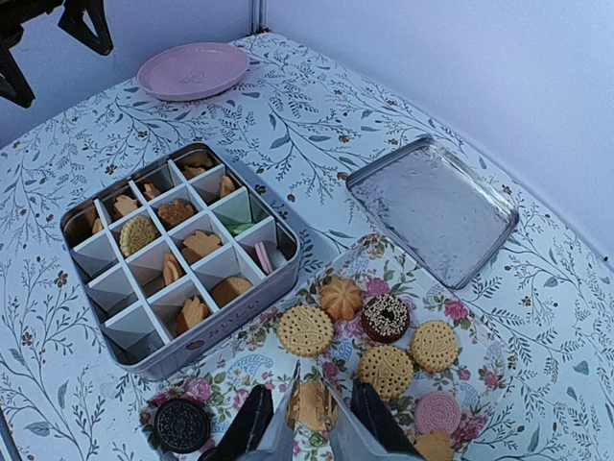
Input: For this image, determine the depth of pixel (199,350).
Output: 243 millimeters
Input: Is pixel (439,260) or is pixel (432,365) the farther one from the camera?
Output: Pixel (439,260)
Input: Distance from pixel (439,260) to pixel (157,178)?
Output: 318 millimeters
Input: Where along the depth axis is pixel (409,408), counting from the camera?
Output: 243 millimeters
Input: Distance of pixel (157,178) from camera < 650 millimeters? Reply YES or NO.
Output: YES
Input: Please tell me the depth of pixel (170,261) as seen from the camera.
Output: 262 millimeters
